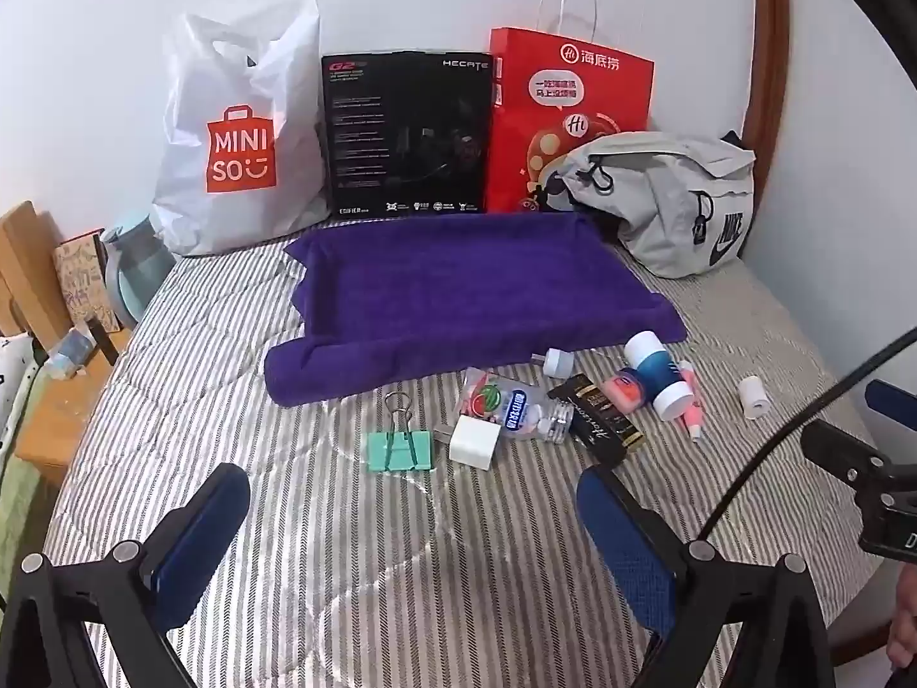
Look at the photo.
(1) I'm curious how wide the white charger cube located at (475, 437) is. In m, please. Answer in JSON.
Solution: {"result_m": 0.03}
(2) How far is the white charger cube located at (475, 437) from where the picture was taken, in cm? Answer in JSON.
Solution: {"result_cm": 24}
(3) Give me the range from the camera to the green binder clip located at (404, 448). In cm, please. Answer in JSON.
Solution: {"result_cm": 25}
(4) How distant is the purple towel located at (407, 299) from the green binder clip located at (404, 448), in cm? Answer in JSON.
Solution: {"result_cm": 17}
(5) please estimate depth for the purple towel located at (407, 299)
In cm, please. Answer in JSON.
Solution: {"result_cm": 38}
